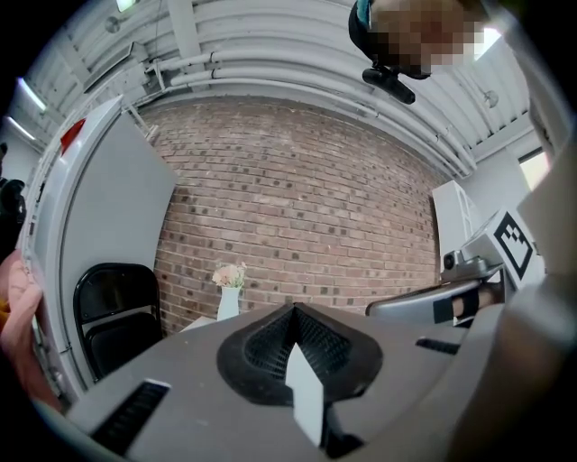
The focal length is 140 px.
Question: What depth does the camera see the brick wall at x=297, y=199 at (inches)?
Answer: That's 30.9in.

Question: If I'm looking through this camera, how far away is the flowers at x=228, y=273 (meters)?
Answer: Looks like 0.482m.

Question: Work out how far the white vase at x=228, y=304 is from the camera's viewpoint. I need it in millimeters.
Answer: The camera is 474mm from the white vase at x=228, y=304.

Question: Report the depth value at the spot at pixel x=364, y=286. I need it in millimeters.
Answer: Approximately 744mm.

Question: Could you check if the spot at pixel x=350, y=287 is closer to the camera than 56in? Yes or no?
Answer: Yes.

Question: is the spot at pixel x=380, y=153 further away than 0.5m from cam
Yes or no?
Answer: Yes.

